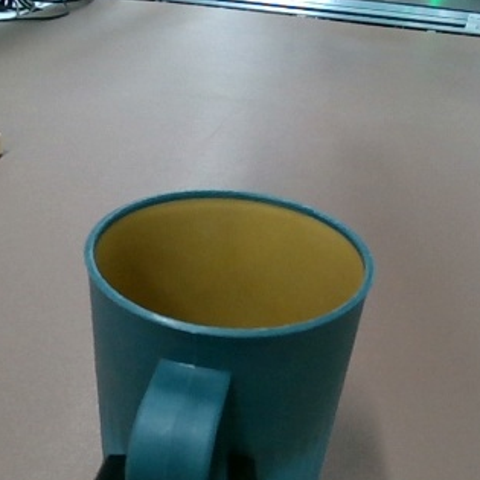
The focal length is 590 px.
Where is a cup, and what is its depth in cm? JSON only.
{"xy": [229, 296], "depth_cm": 21.2}
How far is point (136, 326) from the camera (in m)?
0.145
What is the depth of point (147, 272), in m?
0.197
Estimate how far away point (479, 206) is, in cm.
44.4
